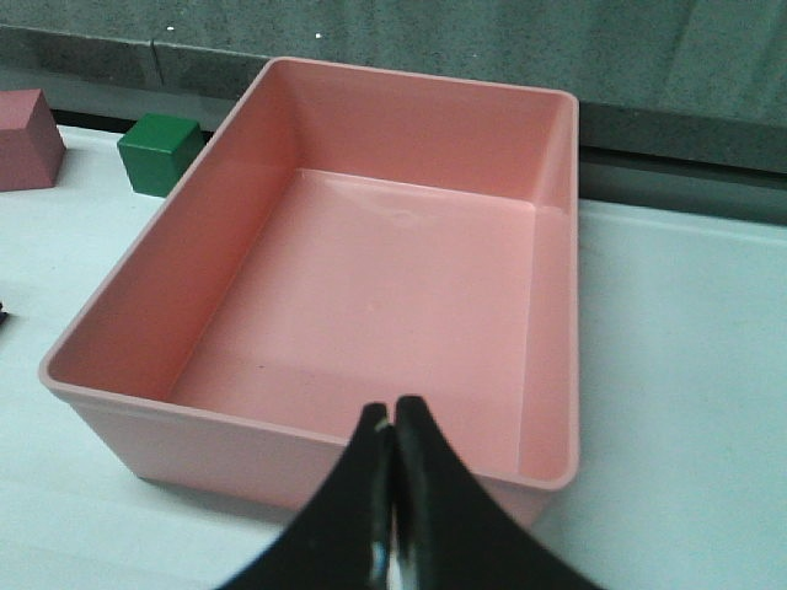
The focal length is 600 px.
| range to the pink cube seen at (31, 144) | 0.487 metres. |
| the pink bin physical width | 0.237 metres. |
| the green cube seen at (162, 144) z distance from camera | 0.484 metres. |
